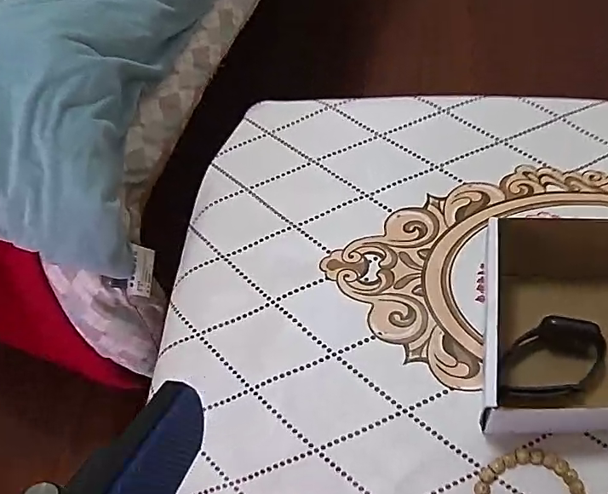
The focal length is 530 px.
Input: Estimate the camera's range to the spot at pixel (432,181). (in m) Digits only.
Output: 0.41
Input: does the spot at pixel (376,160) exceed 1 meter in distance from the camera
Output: No.
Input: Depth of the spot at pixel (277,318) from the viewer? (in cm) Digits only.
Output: 38
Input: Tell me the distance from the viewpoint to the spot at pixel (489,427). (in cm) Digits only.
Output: 28
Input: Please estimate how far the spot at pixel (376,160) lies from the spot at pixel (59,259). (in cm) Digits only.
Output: 30
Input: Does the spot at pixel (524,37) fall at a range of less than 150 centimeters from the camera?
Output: Yes.
